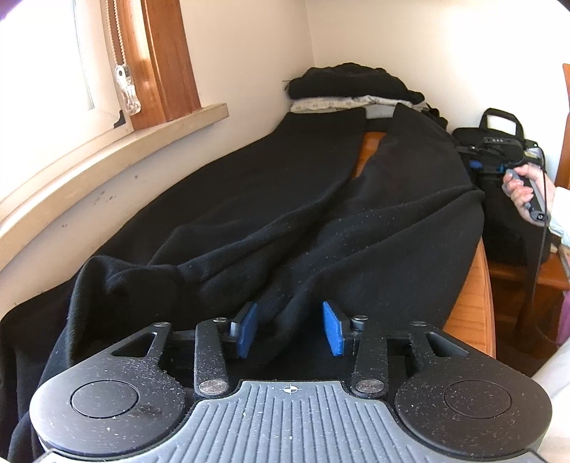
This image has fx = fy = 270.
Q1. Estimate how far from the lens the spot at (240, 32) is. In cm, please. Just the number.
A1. 45.7

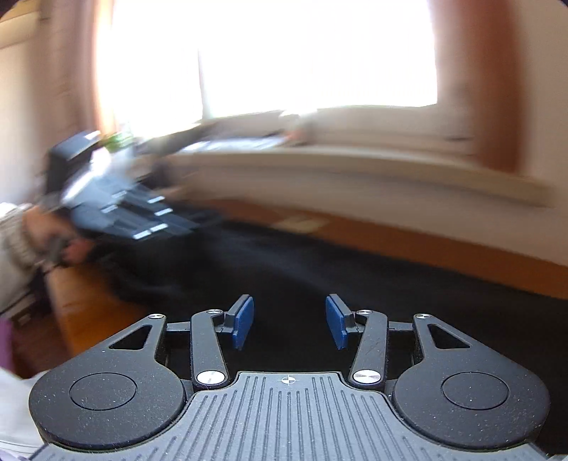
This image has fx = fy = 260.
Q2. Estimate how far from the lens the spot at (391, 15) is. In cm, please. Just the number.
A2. 34.0

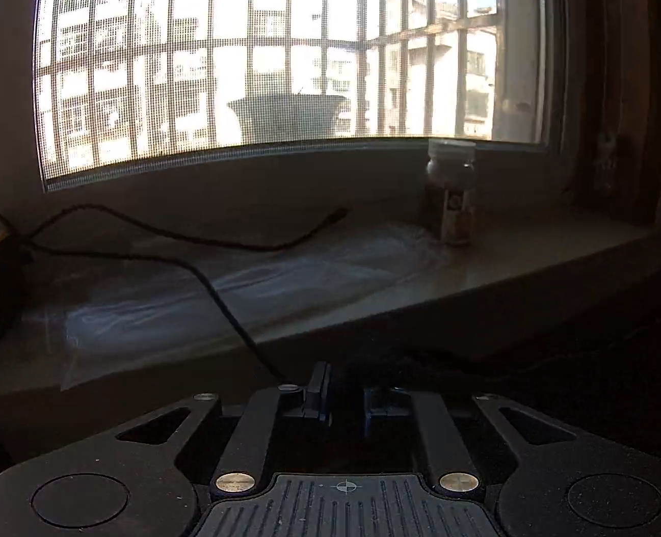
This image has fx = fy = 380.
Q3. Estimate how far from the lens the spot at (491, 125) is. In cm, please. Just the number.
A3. 41.0

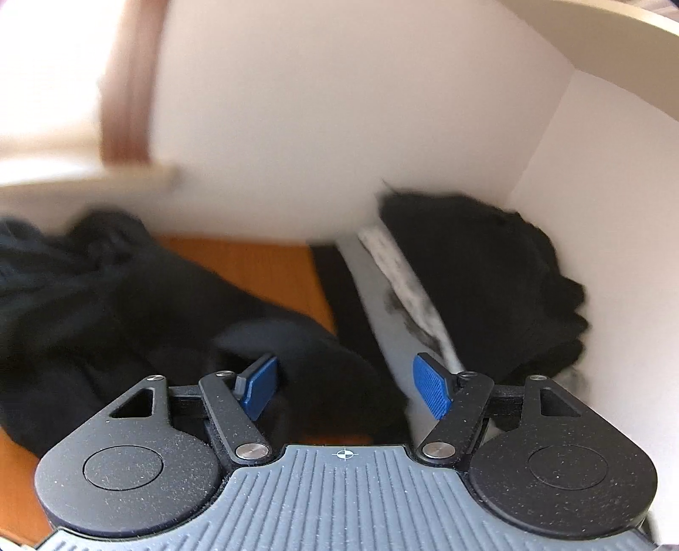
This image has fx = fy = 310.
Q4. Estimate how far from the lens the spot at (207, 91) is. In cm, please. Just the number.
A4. 29.9

